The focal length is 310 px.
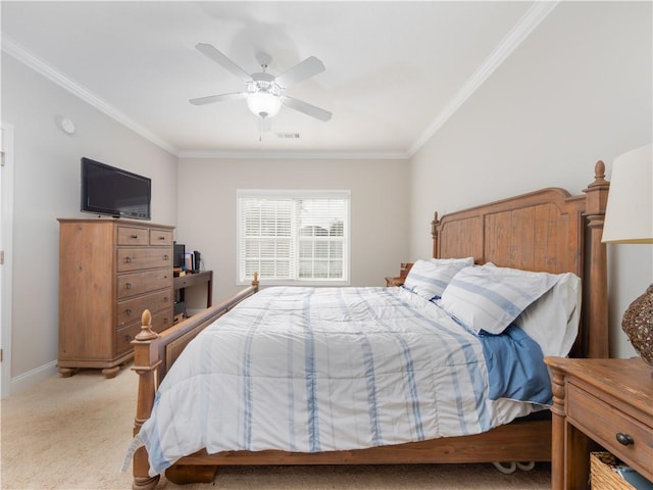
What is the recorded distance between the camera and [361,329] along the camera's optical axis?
5.38 feet

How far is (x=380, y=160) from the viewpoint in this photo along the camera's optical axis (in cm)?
472

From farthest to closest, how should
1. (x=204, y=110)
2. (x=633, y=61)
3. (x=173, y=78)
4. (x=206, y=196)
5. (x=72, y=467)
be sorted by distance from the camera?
(x=206, y=196) → (x=204, y=110) → (x=173, y=78) → (x=72, y=467) → (x=633, y=61)

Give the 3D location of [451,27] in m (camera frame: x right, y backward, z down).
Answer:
(0.80, -2.01, -1.40)

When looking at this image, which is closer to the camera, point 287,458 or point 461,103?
point 287,458

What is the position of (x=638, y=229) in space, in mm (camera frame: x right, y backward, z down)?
(824, -826, -42)

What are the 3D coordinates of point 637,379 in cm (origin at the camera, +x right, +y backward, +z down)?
(91, -92, 39)

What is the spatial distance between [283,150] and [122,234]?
251 centimetres

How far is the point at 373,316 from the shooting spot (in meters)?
1.93

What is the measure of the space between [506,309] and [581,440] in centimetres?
58

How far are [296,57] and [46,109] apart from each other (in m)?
2.15

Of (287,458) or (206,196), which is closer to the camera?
(287,458)

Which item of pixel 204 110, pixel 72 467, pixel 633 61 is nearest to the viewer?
pixel 633 61

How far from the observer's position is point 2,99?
7.40ft

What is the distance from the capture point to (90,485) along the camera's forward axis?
59.0 inches

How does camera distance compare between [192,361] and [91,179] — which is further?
[91,179]

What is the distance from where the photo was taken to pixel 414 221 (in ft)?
14.5

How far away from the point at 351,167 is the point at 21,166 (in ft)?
11.9

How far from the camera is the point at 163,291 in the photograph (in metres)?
3.43

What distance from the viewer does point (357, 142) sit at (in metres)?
4.21

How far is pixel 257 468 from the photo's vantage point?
1604 millimetres

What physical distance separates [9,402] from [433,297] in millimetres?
3146

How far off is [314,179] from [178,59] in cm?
257
